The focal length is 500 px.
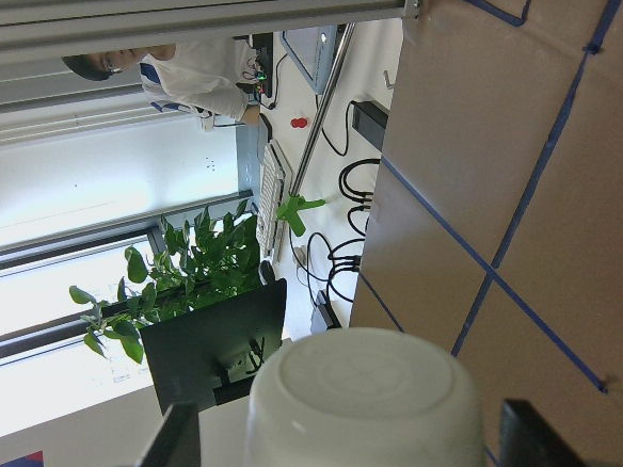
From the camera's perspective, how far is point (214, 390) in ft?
3.768

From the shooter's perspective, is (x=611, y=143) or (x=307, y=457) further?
(x=611, y=143)

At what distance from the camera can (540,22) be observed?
0.418 meters

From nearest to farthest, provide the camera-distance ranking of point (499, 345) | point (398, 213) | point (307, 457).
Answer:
point (307, 457)
point (499, 345)
point (398, 213)

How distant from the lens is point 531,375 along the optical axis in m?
0.538

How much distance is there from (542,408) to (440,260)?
205 millimetres

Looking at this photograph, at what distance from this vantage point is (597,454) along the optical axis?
0.481 metres

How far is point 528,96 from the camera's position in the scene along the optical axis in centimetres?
44.8

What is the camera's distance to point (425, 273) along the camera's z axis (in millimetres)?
680

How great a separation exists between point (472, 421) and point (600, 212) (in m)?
0.369

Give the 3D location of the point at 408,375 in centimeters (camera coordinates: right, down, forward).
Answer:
(2.3, 3.3, 11.7)

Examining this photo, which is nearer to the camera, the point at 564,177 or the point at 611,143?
the point at 611,143

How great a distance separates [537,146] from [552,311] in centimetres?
16.3

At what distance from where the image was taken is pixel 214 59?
150.7cm

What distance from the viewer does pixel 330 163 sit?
1.032 meters

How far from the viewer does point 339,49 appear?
796mm

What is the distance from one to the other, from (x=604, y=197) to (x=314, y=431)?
390 mm

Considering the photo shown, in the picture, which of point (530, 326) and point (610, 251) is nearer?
point (610, 251)

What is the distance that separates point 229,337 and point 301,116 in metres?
0.515

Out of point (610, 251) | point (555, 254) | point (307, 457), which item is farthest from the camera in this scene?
point (555, 254)

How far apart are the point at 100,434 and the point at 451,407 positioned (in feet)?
8.984

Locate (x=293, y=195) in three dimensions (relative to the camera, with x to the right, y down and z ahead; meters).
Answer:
(-0.037, -0.080, 1.047)

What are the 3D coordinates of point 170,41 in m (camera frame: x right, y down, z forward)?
(-0.127, -0.173, 0.444)
